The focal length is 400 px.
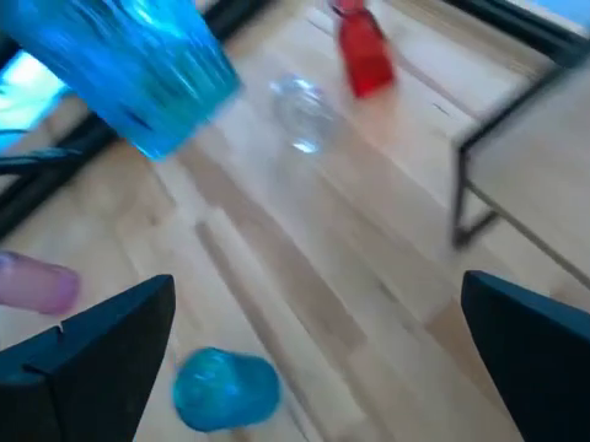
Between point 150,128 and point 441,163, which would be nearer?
point 150,128

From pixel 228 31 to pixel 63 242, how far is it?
0.388 metres

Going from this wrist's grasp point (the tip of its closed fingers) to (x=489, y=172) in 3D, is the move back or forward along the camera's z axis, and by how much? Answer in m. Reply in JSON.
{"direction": "forward", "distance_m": 0.128}

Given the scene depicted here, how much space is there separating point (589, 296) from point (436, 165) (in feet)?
0.559

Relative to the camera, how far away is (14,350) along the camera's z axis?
62 mm

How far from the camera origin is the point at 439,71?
1.458 feet

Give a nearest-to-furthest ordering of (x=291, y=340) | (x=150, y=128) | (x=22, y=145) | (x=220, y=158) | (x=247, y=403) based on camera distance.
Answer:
(x=150, y=128), (x=247, y=403), (x=291, y=340), (x=220, y=158), (x=22, y=145)

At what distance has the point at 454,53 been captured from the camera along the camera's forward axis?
446mm

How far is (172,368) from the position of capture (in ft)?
1.383

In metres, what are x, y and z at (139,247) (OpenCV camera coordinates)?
(-0.198, 0.034, 0.499)

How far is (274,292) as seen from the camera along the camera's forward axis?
0.415 meters

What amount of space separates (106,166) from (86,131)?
75 mm

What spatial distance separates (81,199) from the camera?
570 mm

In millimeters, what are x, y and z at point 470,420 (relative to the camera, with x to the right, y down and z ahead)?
(139, 159, 319)

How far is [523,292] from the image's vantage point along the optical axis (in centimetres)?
9.2

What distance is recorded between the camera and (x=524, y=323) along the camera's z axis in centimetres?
8.4

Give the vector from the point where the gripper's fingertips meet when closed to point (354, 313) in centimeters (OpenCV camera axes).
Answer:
(4.9, 7.0, 27.0)

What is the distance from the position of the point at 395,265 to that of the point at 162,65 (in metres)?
0.294

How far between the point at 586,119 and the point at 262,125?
350 millimetres

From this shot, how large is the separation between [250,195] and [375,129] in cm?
16.1

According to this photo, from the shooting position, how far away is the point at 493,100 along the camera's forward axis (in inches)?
16.17

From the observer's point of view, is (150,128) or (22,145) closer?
(150,128)

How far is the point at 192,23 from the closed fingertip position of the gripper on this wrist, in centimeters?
12.0

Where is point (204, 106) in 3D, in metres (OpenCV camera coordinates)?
(-0.036, -0.046, 0.159)

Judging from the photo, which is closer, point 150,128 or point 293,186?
point 150,128

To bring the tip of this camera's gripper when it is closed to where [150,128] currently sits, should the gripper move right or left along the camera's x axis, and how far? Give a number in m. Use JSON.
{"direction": "left", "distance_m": 0.064}

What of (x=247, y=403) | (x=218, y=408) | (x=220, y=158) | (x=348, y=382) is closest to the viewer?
(x=218, y=408)
